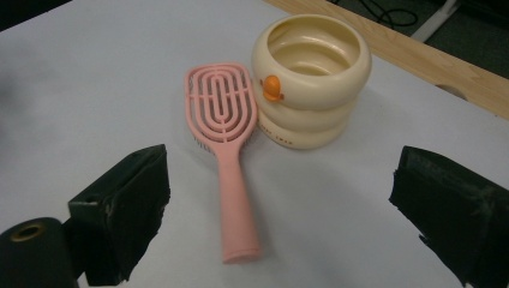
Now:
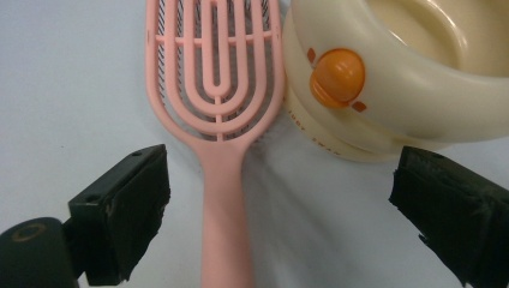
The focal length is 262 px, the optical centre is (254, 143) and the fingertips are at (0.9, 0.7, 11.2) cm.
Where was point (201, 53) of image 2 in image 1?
[212, 102]
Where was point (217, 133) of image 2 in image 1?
[224, 138]
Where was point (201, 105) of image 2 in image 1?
[214, 124]
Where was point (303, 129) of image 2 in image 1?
[270, 132]
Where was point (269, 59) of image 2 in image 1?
[247, 100]
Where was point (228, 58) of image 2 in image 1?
[226, 102]
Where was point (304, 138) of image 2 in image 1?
[273, 143]
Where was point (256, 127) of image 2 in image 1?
[244, 133]
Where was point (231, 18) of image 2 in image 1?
[226, 85]
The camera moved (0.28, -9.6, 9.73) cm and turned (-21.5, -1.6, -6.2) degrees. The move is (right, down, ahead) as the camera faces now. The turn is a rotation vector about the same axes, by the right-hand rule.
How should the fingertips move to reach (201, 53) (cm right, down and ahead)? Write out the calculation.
In image 1: (212, 102)
Lens distortion: small
Without the rotation = (212, 102) rotated by (21.5, 1.6, 6.2) degrees = (225, -15)
Parallax in y = -15 - 53 = -68 px
Pixels from centre = -15 - 143 = -158 px
Depth = (focal length × move down - pixels from centre × move ahead) / parallax = (262 × (-9.6) - (-158) × 9.73) / (-68) = (-2515.2 - (-1537.34)) / (-68) = -977.86 / (-68) = 14.4 cm
Right of the camera = (x - centre x) × depth / focal length = (201 - 254) × 14.4 / 262 = -2.9 cm
Down from the camera = (y - centre y) × depth / focal length = (53 - 143) × 14.4 / 262 = -4.9 cm
From the fingertips = (right, down, depth) - fingertips = (-2.9, -4.9, 14.4) - (0.9, 0.7, 11.2) = (-3.8, -5.6, 3.2) cm
Between the fingers? no
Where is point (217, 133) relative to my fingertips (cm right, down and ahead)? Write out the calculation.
In image 1: (224, 138)
Lens distortion: small
Without the rotation = (224, 138) rotated by (21.5, 1.6, 6.2) degrees = (236, 31)
Parallax in y = 31 - 133 = -102 px
Pixels from centre = 31 - 143 = -112 px
Depth = (focal length × move down - pixels from centre × move ahead) / parallax = (262 × (-9.6) - (-112) × 9.73) / (-102) = (-2515.2 - (-1089.76)) / (-102) = -1425.44 / (-102) = 14.0 cm
Right of the camera = (x - centre x) × depth / focal length = (217 - 254) × 14.0 / 262 = -2.0 cm
Down from the camera = (y - centre y) × depth / focal length = (133 - 143) × 14.0 / 262 = -0.5 cm
From the fingertips = (right, down, depth) - fingertips = (-2.0, -0.5, 14.0) - (0.9, 0.7, 11.2) = (-2.9, -1.2, 2.8) cm
Between the fingers? no
